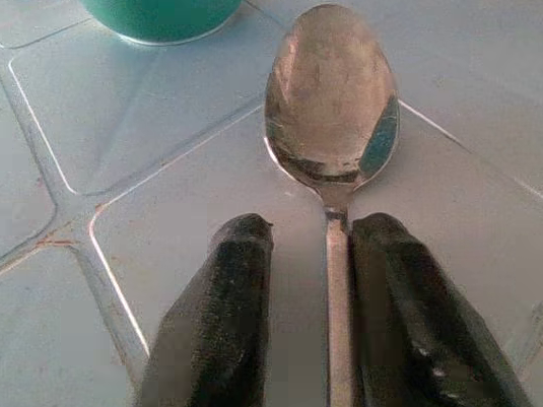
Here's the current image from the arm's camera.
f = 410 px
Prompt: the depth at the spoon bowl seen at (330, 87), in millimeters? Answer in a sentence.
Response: The camera sees the spoon bowl seen at (330, 87) at a depth of 127 mm.

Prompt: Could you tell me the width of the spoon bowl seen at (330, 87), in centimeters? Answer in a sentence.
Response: A grasp on the spoon bowl seen at (330, 87) requires a jaw opening of about 4.1 cm.

